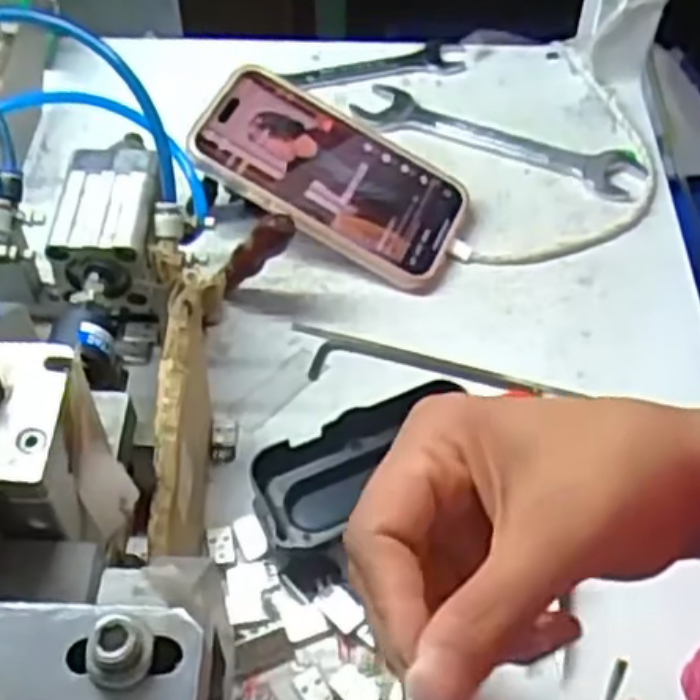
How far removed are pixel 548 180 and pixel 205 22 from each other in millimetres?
1569

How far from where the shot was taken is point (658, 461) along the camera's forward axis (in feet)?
0.848

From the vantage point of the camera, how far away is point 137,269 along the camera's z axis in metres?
0.403

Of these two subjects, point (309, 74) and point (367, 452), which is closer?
point (367, 452)

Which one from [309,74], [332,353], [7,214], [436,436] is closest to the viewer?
[436,436]

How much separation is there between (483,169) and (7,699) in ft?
1.497

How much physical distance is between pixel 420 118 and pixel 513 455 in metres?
0.380

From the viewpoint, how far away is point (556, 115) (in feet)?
1.947

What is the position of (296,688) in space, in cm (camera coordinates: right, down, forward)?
(-2.1, 13.4, 38.7)

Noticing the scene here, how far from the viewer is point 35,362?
0.253 meters

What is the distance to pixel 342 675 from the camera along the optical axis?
0.391 meters

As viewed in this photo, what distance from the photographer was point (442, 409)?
0.271 m

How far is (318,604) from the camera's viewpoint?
1.327 ft

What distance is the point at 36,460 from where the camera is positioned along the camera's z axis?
238mm

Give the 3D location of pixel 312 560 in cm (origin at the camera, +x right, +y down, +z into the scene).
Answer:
(-1.6, 9.0, 41.5)

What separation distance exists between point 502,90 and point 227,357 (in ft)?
0.884

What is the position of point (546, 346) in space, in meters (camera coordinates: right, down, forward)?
(0.101, -0.002, 0.492)

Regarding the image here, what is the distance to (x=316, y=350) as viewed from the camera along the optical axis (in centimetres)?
48.9

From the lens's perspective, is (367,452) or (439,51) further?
(439,51)

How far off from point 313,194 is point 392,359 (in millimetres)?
100

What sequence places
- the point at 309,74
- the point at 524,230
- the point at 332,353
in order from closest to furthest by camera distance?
the point at 332,353 → the point at 524,230 → the point at 309,74

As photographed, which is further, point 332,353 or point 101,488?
point 332,353

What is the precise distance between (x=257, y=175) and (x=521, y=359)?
16.9 centimetres
